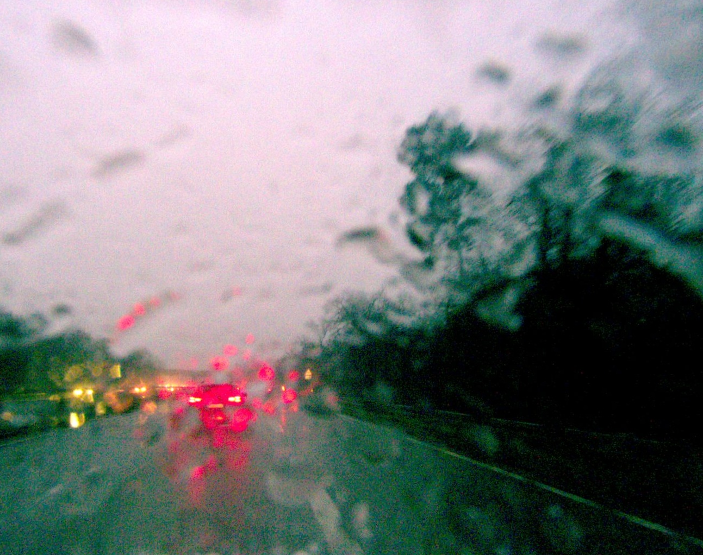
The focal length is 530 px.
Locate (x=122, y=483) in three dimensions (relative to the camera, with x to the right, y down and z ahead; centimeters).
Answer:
(-356, 311, 736)

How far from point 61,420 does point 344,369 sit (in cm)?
3294

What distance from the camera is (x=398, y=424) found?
18.3m

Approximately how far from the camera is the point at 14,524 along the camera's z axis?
199 inches

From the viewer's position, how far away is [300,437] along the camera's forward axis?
48.3 meters

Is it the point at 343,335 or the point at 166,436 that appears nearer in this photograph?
the point at 166,436

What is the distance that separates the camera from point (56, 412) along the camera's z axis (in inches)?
834

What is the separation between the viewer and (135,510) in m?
5.72

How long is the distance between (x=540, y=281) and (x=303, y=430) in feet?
96.1

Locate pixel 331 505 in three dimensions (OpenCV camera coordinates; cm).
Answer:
(-25, 280, 625)

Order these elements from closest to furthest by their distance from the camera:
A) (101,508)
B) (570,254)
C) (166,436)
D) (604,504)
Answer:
(101,508)
(604,504)
(166,436)
(570,254)

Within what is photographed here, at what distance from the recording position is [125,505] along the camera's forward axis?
5995 millimetres

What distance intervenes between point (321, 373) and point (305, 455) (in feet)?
25.7

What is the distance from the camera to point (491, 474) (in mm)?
9120

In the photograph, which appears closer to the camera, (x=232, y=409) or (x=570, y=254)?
(x=232, y=409)

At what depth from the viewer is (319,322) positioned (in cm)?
5038

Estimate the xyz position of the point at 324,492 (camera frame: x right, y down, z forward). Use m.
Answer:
(-0.38, 2.91, 6.91)

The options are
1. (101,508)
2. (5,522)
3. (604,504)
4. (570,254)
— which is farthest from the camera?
(570,254)

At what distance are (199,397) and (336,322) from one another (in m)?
35.5

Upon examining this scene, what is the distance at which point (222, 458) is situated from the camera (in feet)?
48.7

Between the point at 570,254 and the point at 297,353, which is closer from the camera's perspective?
the point at 570,254

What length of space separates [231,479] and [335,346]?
1676 inches

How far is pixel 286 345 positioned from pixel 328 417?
791cm
